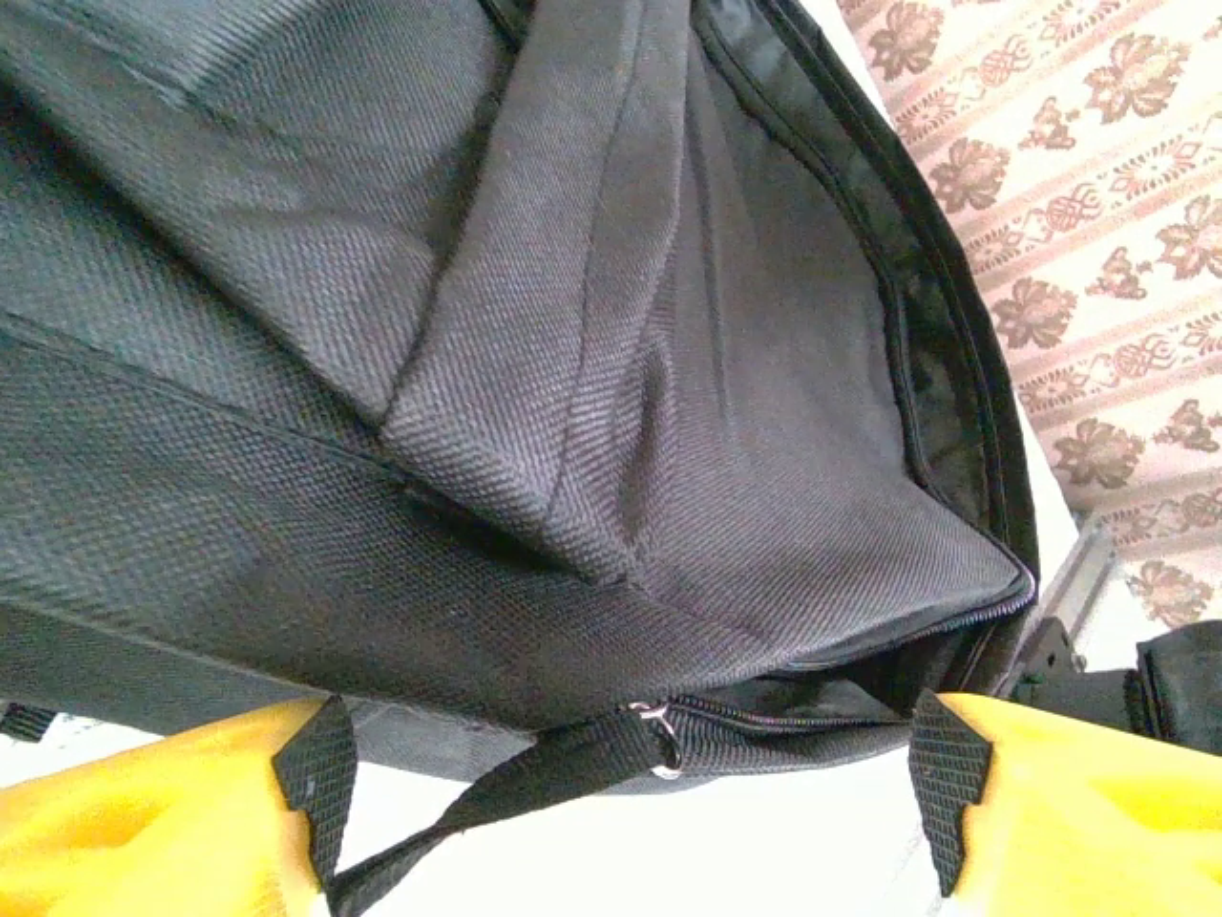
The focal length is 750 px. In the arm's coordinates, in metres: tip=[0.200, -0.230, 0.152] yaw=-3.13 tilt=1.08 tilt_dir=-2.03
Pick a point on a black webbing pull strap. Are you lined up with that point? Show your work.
Black webbing pull strap: pixel (575, 763)
Spot straight below the gripper: (563, 741)
Gap right in the image ≈ 0.003 m
Gap up in the image ≈ -0.003 m
Image right, in the arm's axes = (cos(yaw), sin(yaw)) = (cos(-3.13), sin(-3.13)) = (-1.000, -0.012)
Image up, in the arm's axes = (-sin(yaw), cos(yaw)) = (0.012, -1.000)
Move = gap right × image right + gap up × image up = 0.003 × (-1.000, -0.012) + (-0.003) × (0.012, -1.000) = (-0.003, 0.003) m
Target = tip + move = (0.200, -0.230) + (-0.003, 0.003) = (0.197, -0.227) m
Distance to move = √((-0.003)² + 0.003²) = 0.004 m
Lined up (within 0.02 m)? 0.004 < 0.02, so yes
